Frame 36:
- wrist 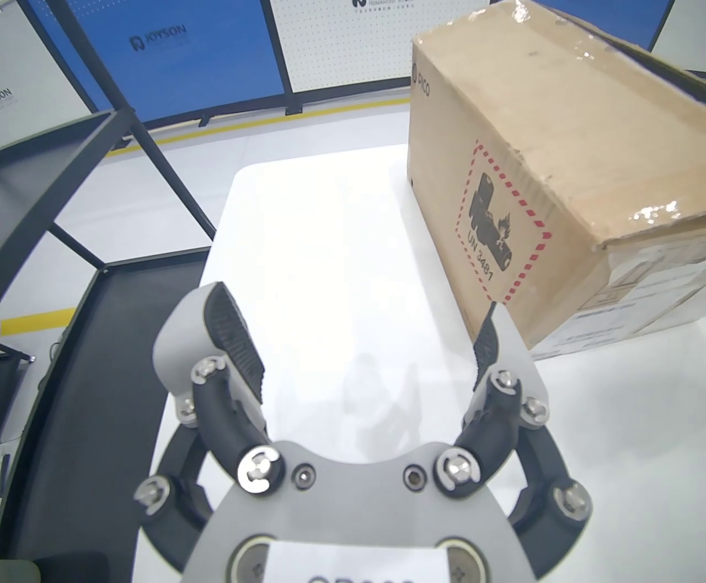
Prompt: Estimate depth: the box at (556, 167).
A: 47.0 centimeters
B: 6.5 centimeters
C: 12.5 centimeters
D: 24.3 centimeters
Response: C

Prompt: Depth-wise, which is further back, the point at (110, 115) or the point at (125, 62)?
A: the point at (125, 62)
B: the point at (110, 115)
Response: A

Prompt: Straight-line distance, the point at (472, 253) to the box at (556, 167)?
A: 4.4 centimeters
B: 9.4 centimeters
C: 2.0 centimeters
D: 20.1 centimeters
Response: B

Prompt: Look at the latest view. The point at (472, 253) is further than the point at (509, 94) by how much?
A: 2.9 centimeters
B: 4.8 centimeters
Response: B

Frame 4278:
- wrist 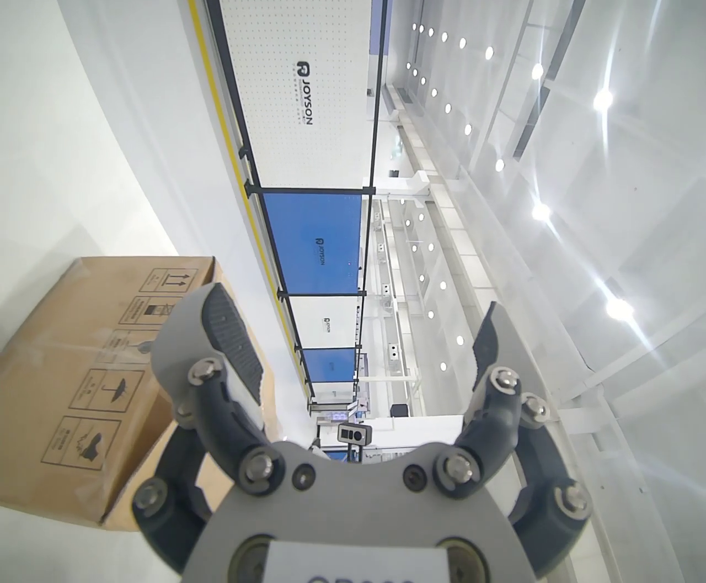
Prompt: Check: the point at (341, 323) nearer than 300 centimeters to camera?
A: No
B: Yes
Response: A

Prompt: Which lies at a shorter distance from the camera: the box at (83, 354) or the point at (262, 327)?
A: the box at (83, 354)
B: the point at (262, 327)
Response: A

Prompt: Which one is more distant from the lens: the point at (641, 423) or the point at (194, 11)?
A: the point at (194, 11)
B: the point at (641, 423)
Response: B

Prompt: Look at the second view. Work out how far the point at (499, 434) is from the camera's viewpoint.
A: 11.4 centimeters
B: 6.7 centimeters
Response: B

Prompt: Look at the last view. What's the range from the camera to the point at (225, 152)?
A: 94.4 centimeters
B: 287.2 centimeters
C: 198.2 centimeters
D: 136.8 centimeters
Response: C

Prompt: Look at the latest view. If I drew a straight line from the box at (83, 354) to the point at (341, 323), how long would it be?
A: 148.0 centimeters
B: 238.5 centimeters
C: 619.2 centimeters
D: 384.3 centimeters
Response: D

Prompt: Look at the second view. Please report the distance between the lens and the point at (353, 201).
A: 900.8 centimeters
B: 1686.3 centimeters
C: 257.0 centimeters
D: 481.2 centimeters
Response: C

